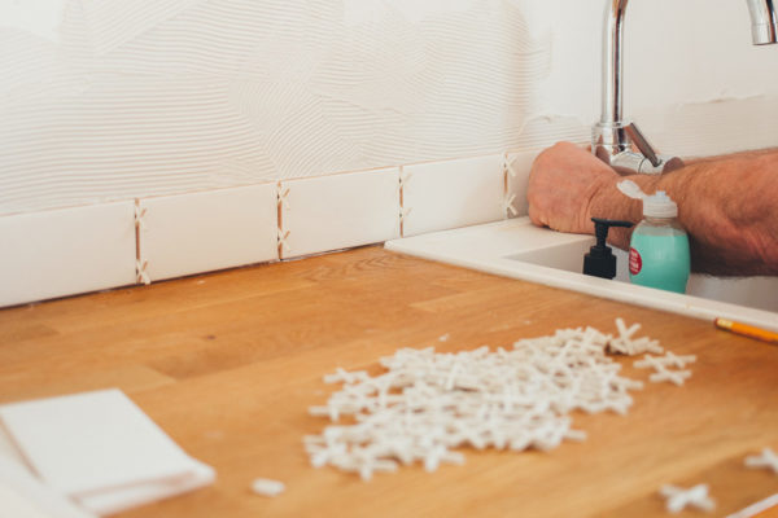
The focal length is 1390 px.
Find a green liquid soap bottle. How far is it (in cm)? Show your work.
Position in the image: (658, 242)
Opposite edges: (633, 181), (668, 290)
Size in pixels = √((668 − 633)² + (290 − 181)²) = 114 px
Real size ≈ 11.4 cm
Depth = focal length × real size / size in pixels = 1390 × 11.4 / 114 = 139.0 cm
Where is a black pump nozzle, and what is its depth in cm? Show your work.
Position in the image: (601, 250)
Opposite edges: (597, 276), (608, 219)
Size in pixels = √((608 − 597)² + (276 − 219)²) = 58 px
Real size ≈ 6.0 cm
Depth = focal length × real size / size in pixels = 1390 × 6.0 / 58 = 143.8 cm
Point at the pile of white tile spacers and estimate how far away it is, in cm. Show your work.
Position in the image: (475, 400)
Opposite edges: (304, 439), (689, 358)
Size in pixels = √((689 − 304)² + (439 − 358)²) = 393 px
Real size ≈ 29.9 cm
Depth = focal length × real size / size in pixels = 1390 × 29.9 / 393 = 105.8 cm
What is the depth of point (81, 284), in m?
1.341
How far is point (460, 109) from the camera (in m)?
1.618
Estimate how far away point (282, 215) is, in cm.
146.6
